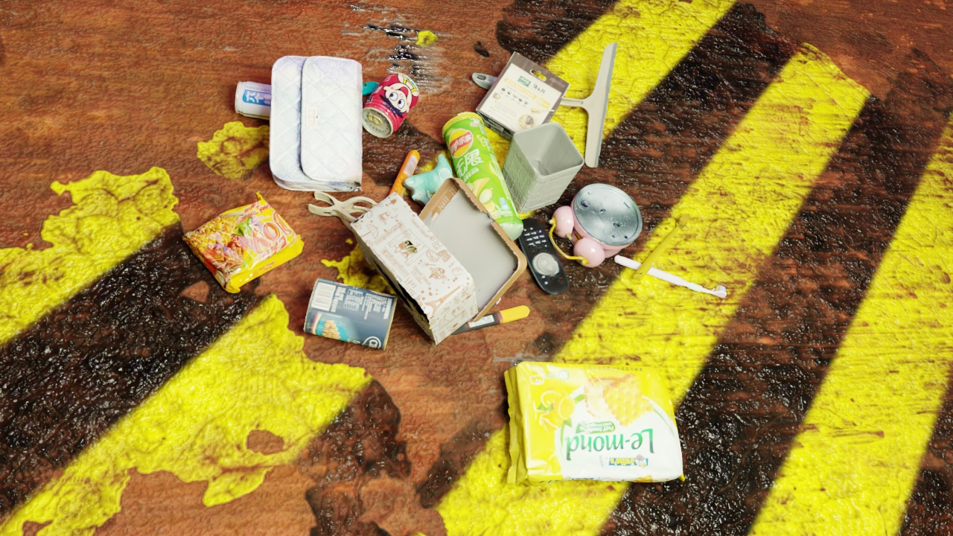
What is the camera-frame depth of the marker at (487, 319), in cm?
98.8
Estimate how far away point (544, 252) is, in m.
1.04
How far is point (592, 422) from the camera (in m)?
0.88
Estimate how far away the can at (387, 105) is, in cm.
110.7
